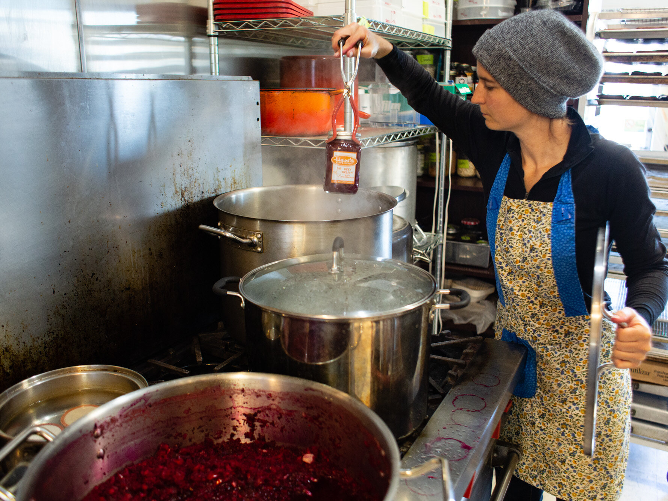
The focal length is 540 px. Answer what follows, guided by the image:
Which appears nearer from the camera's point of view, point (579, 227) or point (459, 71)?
point (579, 227)

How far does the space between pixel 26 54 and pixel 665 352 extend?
2.60 m

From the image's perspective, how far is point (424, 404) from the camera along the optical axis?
101 centimetres

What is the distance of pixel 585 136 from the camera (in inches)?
50.1

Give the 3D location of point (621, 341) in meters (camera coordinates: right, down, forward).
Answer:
(0.49, 0.16, 0.91)

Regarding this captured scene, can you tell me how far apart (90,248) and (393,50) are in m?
0.93

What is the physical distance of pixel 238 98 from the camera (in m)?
1.54

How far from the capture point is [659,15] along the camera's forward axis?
2195mm

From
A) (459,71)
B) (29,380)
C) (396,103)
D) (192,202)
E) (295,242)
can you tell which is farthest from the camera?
(459,71)

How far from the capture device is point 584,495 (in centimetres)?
146

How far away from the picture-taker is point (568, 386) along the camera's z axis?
1385 millimetres

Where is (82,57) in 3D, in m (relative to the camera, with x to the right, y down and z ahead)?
(-0.67, -0.51, 1.45)

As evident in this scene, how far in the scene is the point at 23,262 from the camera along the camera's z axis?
1049 mm

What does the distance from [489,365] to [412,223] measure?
168 centimetres

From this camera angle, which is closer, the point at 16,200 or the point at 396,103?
the point at 16,200

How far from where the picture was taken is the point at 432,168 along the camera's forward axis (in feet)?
11.1

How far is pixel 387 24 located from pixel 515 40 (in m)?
0.96

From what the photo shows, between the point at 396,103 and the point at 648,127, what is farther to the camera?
the point at 648,127

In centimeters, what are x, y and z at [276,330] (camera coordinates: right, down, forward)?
(-9, 13, 88)

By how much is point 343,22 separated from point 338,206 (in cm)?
68

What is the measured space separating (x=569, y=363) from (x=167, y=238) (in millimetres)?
1078

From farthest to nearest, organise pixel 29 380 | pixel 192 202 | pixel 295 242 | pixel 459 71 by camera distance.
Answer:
pixel 459 71
pixel 192 202
pixel 295 242
pixel 29 380

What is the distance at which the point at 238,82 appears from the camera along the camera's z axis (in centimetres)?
154
